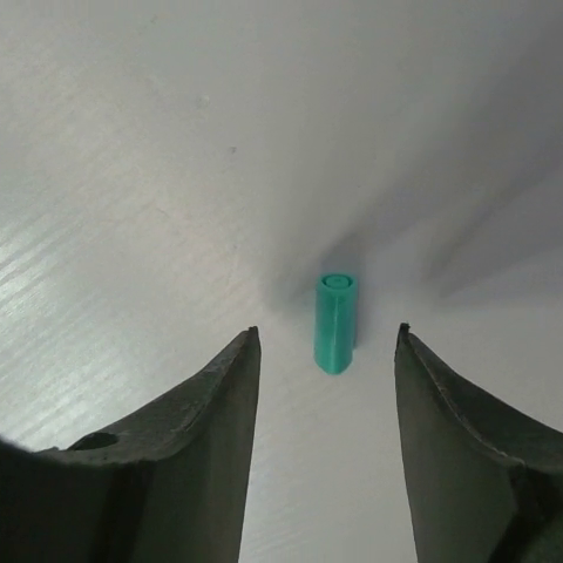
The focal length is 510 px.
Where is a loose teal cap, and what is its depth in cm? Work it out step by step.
Location: (336, 323)
Opposite edges: (314, 323), (355, 325)
Size in pixels = √((355 - 314)² + (325 - 323)²) = 41 px
Real size ≈ 1.3 cm
Depth = focal length × real size / size in pixels = 510 × 1.3 / 41 = 16.2 cm
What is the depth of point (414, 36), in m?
0.123
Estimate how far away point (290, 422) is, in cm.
18.5
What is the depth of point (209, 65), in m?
0.127
